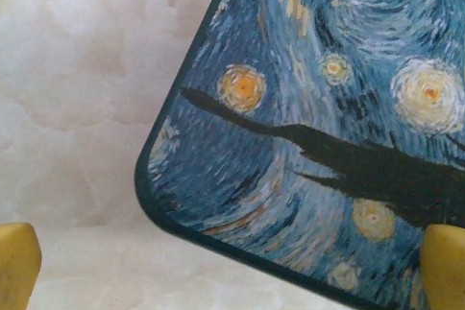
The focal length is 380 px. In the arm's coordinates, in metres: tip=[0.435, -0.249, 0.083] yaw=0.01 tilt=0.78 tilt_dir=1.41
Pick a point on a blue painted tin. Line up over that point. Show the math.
Blue painted tin: at (355, 66)
Going straight down, the gripper lands at: (227, 245)
Gap right in the picture ≈ 0.034 m
Gap up in the picture ≈ 0.048 m
Picture right, in the arm's axes = (cos(yaw), sin(yaw)) = (cos(0.01), sin(0.01)) = (1.000, 0.010)
Picture up, in the arm's axes = (-sin(yaw), cos(yaw)) = (-0.010, 1.000)
Move = gap right × picture right + gap up × picture up = 0.034 × (1.000, 0.010) + 0.048 × (-0.010, 1.000) = (0.034, 0.048) m
Goal = tip + move = (0.435, -0.249) + (0.034, 0.048) = (0.469, -0.201) m
Distance to move = √(0.034² + 0.048²) = 0.059 m
Lined up before the move (within 0.02 m)? 0.059 ≥ 0.02, so no
